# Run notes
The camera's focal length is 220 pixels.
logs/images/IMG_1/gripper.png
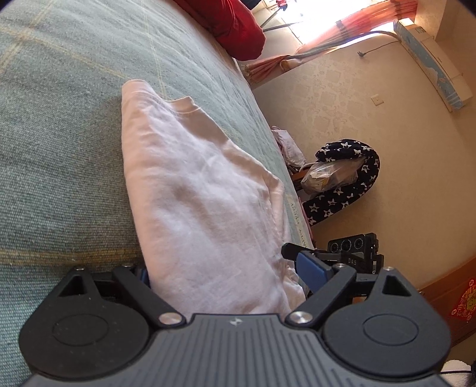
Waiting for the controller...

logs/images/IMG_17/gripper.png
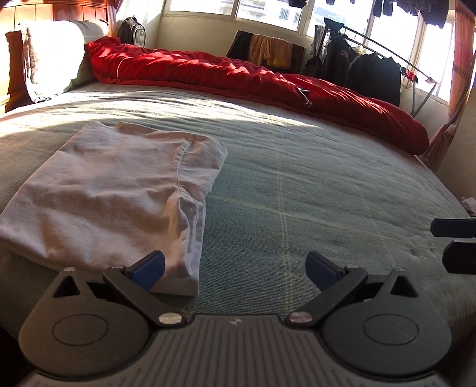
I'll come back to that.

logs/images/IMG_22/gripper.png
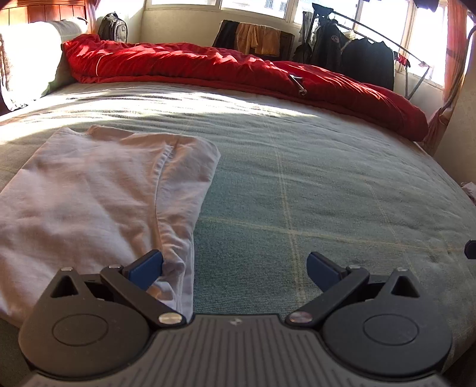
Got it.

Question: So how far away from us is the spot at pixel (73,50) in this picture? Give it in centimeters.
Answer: 58.8 centimetres.

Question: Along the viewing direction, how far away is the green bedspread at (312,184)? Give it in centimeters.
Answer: 29.1 centimetres.

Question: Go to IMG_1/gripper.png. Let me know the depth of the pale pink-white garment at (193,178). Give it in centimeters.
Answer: 15.7 centimetres.

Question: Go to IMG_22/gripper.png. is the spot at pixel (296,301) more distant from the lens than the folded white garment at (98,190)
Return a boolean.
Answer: False

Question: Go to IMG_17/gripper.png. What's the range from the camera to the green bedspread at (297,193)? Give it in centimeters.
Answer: 31.2 centimetres.

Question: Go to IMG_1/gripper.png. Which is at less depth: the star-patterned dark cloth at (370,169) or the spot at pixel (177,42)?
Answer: The spot at pixel (177,42).

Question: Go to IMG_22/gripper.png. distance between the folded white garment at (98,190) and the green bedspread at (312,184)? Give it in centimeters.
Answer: 26.0 centimetres.

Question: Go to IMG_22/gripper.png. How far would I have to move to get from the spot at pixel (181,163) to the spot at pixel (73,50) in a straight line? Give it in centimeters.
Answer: 95.5 centimetres.

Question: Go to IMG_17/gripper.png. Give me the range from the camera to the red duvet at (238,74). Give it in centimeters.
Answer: 76.2 centimetres.

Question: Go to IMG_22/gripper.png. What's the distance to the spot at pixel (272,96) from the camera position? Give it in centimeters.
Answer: 70.4 centimetres.

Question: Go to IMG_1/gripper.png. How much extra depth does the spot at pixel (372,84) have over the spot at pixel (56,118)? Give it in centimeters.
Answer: 126.7 centimetres.

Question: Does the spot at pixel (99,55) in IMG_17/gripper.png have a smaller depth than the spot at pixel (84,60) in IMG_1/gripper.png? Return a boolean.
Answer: False

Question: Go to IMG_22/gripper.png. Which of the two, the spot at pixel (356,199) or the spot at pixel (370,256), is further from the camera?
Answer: The spot at pixel (356,199).

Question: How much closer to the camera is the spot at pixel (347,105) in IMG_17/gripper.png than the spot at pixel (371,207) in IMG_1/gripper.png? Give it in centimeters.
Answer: 60.6 centimetres.

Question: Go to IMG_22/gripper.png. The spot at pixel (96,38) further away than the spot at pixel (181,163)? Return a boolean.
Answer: True

